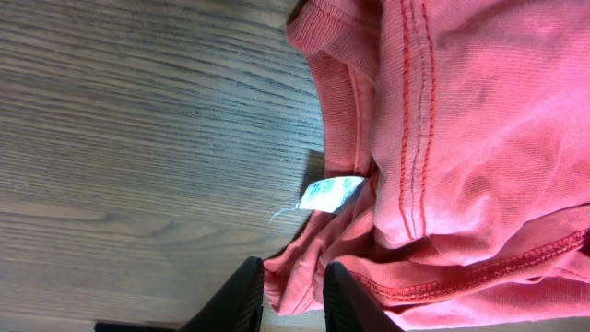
Operator: As the picture shows it, must the small white tag at [333, 192] be moved right or left so that it lines up with the unmoving gripper?
Robot: Left
Operator: Say left or right: where is the gripper relative to the fabric at [452, 77] in the picture?
Robot: Left
Operator: Destination is the small white tag at [333, 192]. Moving the fabric at [452, 77] there: closer to the camera or farther from the camera?
Robot: Farther
Operator: If the robot picked up the small white tag at [333, 192], which way would it have to carry it in the image to reach the fabric at [452, 77], down or up?
Robot: Up
